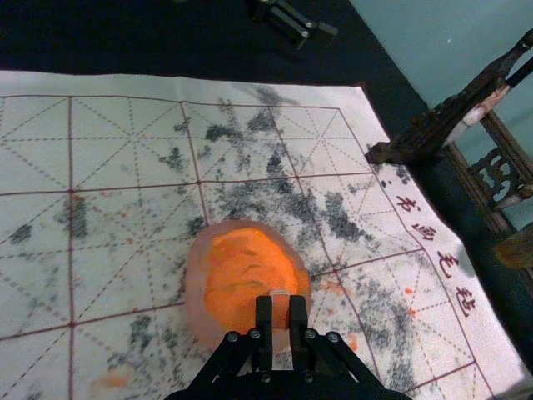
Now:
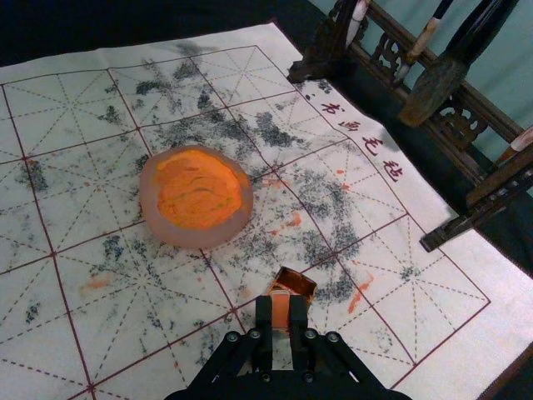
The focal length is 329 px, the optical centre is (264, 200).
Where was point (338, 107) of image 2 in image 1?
[414, 203]
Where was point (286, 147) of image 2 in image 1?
[353, 243]
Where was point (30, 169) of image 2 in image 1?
[73, 207]
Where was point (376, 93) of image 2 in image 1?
[456, 196]
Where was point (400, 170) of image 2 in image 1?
[472, 302]
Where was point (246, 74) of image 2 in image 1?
[323, 141]
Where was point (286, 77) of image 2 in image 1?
[365, 155]
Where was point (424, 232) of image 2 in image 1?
[491, 393]
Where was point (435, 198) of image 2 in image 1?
[508, 349]
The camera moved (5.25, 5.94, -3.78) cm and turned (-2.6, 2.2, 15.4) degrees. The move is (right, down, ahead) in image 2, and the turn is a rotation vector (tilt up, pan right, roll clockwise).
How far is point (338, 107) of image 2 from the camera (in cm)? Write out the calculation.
In image 1: (414, 203)
Lens distortion: small
Corrected for the turn = (414, 203) rotated by (2.6, -2.2, -15.4) degrees = (393, 151)
Shift in x = 393 - 338 = 55 px
Pixels from centre = 393 - 264 = 129 px
Depth = (focal length * move right - pixels from centre * move ahead) / shift = (329 * 5.25 - 129 * (-3.78)) / 55 = (1727.25 - (-487.62)) / 55 = 2214.87 / 55 = 40.3 cm
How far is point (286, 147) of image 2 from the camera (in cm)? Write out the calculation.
In image 1: (353, 243)
Lens distortion: small
Corrected for the turn = (353, 243) rotated by (2.6, -2.2, -15.4) degrees = (346, 205)
Shift in x = 346 - 286 = 60 px
Pixels from centre = 346 - 264 = 82 px
Depth = (focal length * move right - pixels from centre * move ahead) / shift = (329 * 5.25 - 82 * (-3.78)) / 60 = (1727.25 - (-309.96)) / 60 = 2037.21 / 60 = 34.0 cm
